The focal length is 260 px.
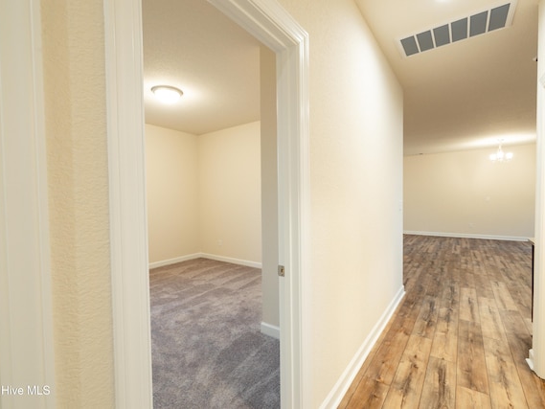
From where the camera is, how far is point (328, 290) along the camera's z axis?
152 cm

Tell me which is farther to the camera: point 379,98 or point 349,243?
point 379,98

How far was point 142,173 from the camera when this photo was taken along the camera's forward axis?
0.61 meters

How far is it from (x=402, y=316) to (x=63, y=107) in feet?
10.4

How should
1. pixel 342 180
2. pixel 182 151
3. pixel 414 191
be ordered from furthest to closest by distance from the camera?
pixel 414 191 > pixel 182 151 > pixel 342 180

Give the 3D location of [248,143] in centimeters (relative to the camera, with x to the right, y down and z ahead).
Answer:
(-43, -110, 463)

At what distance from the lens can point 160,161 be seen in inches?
184

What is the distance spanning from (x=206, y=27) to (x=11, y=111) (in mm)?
1967

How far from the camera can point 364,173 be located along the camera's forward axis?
81.9 inches

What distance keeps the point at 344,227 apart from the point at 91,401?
1.49m

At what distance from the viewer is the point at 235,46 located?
224 cm

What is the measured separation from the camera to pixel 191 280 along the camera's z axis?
398 cm

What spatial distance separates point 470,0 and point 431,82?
1399mm

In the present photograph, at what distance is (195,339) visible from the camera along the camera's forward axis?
2.31 m

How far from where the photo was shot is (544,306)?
5.79 ft

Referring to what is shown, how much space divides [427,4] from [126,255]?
246 centimetres

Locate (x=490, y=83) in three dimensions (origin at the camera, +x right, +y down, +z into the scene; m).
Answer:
(2.64, -1.46, 3.17)

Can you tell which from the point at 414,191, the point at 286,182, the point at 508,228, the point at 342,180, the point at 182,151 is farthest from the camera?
the point at 414,191

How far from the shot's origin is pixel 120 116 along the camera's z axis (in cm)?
56

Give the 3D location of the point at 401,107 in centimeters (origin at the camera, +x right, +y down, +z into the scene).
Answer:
(163, -123, 331)

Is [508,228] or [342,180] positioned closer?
[342,180]

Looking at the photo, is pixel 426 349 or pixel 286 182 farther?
pixel 426 349

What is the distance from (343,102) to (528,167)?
26.2 feet
